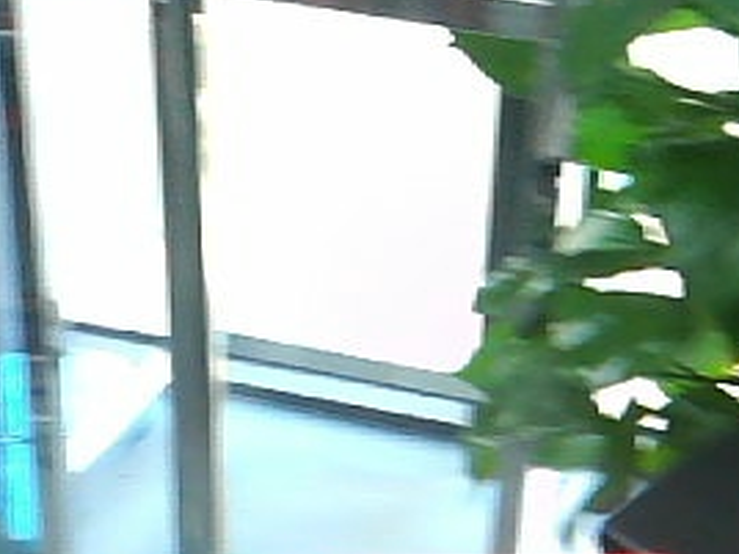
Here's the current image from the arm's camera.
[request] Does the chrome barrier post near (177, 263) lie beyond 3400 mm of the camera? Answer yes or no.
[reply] No.
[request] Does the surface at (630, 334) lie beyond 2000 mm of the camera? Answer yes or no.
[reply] No.
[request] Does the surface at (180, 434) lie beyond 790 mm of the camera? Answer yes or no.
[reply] Yes.
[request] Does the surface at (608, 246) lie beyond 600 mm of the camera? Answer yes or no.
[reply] Yes.
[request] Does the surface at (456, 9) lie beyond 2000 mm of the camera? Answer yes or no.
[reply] No.
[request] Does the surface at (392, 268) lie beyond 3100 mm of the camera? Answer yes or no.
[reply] No.
